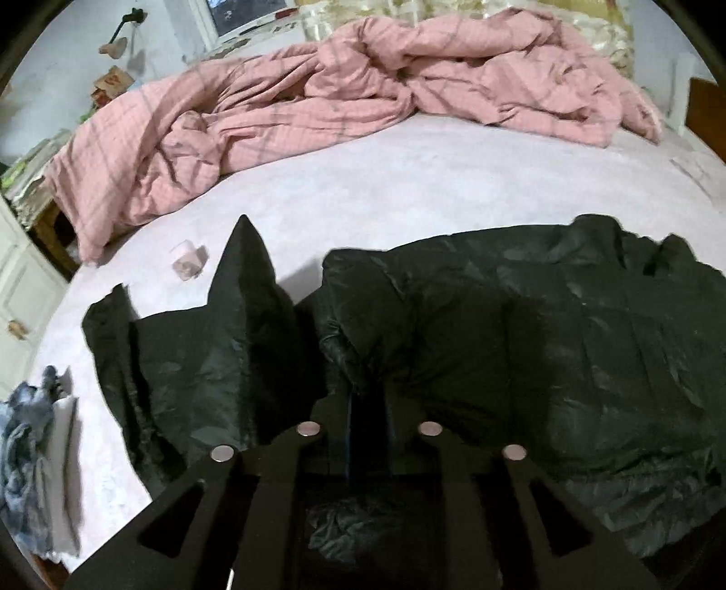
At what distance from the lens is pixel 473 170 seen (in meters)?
0.29

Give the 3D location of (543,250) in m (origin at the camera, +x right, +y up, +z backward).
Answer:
(0.126, 0.037, -0.161)

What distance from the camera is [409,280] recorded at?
6.34 inches

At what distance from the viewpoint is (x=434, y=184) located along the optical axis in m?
0.29

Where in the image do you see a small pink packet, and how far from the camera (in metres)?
(189,262), 0.273 metres

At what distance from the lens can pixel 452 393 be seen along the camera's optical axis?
12.5 cm

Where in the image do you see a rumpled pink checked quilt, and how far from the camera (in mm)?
[340, 100], 391 mm

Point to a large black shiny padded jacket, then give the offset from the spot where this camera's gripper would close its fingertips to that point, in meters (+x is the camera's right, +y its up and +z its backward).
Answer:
(522,345), offset (0.089, 0.011, -0.004)

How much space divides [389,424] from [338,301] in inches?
2.80

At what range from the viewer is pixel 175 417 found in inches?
6.66

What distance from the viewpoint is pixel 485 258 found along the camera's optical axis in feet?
0.58

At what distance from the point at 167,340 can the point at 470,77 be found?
0.58 m

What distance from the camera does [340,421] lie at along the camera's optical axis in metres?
0.08

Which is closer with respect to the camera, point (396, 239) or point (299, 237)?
point (396, 239)

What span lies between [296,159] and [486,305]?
1.212 feet

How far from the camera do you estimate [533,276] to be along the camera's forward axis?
0.16 metres

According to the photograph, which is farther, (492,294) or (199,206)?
(199,206)

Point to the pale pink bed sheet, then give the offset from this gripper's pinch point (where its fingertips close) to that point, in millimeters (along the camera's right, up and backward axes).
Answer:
[385, 191], offset (28, 160, -163)

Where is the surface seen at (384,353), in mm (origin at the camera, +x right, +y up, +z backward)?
(10, -23, -125)

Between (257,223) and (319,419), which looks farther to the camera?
(257,223)

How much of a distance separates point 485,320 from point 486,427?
60mm
